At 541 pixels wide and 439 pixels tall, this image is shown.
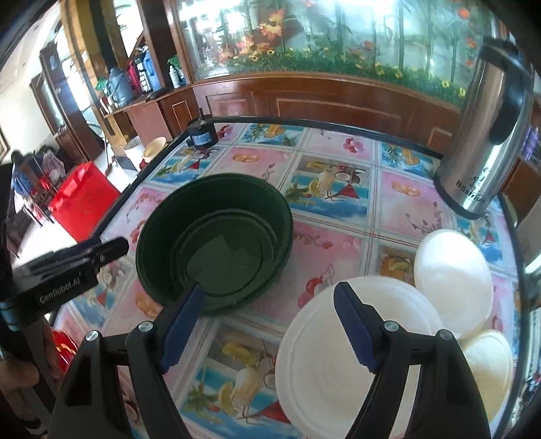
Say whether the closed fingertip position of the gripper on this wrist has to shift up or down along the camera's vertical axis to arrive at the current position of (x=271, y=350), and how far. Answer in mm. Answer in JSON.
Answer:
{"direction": "down", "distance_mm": 77}

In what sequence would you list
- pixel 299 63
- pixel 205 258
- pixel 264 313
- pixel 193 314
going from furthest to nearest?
pixel 299 63 → pixel 205 258 → pixel 264 313 → pixel 193 314

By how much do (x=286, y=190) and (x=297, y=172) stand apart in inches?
1.64

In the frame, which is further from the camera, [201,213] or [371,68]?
[371,68]

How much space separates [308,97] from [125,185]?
5.881ft

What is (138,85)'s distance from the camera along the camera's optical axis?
1.124 metres

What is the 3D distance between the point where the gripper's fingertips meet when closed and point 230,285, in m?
0.095

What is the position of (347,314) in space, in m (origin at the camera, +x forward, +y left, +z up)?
(0.088, -0.037, -0.041)

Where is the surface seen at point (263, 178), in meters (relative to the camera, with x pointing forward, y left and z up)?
(0.307, 0.007, 0.075)

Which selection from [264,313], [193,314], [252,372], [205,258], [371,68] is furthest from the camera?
[371,68]

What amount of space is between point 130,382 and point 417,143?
60.3 cm

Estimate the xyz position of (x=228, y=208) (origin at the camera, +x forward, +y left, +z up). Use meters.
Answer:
(0.261, 0.051, 0.025)

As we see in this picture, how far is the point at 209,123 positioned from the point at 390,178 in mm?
341

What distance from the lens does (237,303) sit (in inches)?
5.84

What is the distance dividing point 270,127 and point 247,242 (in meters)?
0.278

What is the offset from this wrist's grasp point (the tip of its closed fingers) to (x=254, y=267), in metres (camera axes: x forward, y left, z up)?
(0.090, 0.015, -0.005)

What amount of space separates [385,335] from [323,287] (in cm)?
13.7

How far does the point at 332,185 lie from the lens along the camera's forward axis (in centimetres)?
28.4

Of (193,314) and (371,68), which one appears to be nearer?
(193,314)

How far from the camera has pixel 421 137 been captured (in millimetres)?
759

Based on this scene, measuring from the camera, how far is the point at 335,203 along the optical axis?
26.5 centimetres

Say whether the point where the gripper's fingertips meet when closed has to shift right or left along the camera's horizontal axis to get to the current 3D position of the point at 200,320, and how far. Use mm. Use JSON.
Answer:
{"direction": "left", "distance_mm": 72}

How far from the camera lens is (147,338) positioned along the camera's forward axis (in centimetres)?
6.2

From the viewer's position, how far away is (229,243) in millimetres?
242

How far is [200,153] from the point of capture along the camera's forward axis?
383 mm

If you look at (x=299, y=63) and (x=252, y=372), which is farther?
(x=299, y=63)

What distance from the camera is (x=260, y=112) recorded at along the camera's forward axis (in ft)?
3.394
